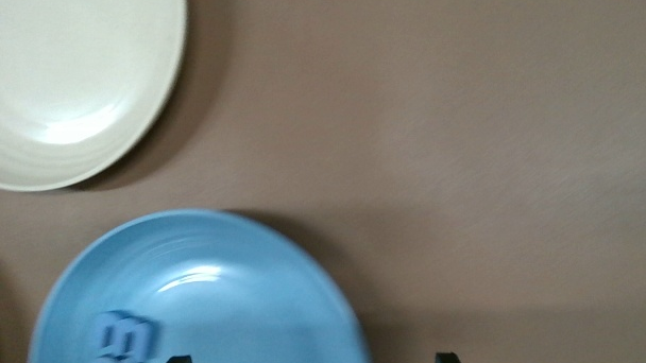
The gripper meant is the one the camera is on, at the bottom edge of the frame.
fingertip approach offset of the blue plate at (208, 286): 3.2 inches
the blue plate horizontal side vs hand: Left
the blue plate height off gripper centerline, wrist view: Up by 0.2 inches
